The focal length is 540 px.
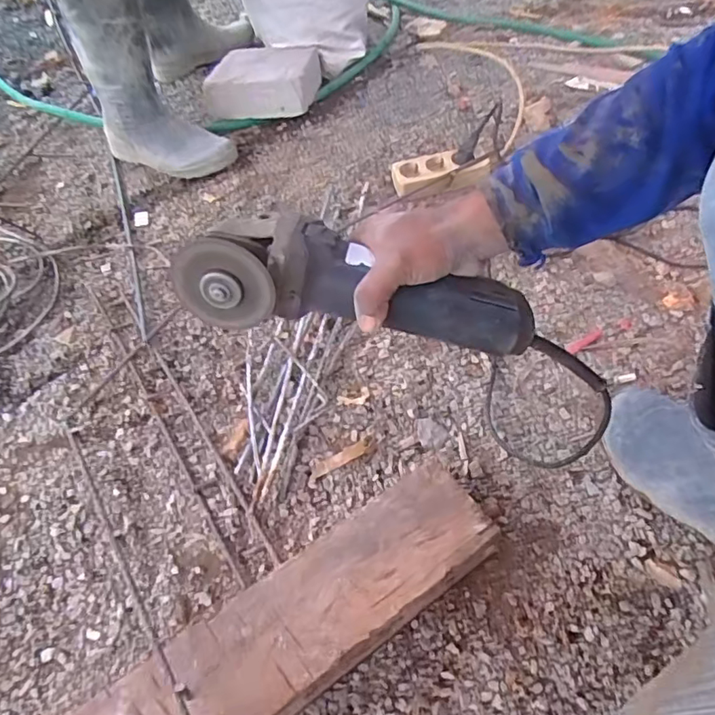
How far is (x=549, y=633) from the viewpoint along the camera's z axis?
48.6cm

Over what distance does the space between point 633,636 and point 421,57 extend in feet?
3.869

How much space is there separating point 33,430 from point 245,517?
11.98 inches

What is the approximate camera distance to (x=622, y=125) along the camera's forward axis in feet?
1.153

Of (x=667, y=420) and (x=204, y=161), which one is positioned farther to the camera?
(x=204, y=161)

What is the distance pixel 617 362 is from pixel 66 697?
0.671 metres

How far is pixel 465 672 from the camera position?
1.545 ft

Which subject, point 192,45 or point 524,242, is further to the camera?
point 192,45

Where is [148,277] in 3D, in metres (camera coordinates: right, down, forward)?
(-0.320, -0.123, 0.834)

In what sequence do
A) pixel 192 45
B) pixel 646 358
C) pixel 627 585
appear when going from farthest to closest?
pixel 192 45 > pixel 646 358 > pixel 627 585

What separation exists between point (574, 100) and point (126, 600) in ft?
3.735

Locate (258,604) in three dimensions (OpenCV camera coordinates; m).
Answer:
(-0.084, 0.209, 0.462)

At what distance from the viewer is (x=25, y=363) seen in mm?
739

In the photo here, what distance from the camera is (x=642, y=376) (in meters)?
0.647

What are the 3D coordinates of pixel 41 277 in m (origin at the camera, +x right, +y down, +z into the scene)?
(-0.492, -0.124, 0.844)

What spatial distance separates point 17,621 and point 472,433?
0.498 m

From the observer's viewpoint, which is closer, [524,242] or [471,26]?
[524,242]

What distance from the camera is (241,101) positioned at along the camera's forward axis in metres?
1.048

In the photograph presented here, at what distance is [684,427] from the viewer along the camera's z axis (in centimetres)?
55.3

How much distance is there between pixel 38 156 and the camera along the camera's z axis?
105.5 cm

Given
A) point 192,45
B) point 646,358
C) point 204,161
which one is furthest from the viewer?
point 192,45

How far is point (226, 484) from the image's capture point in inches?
23.52

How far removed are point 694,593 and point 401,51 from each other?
1.230 m
